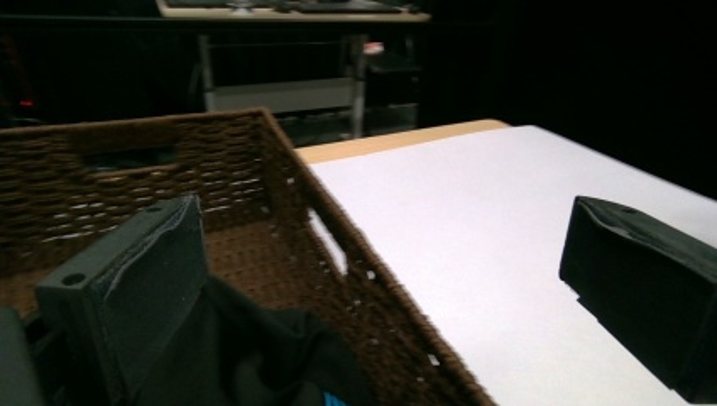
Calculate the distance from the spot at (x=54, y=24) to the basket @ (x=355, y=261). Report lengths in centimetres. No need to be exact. 104
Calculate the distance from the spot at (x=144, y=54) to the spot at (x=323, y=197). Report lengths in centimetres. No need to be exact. 167
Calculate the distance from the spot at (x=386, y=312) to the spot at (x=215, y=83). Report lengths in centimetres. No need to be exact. 183
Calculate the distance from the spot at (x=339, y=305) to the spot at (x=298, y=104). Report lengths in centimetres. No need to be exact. 169
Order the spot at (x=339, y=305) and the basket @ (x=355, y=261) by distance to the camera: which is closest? basket @ (x=355, y=261)
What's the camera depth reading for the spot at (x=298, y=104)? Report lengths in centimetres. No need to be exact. 182
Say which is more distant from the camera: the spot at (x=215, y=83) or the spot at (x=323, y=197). spot at (x=215, y=83)
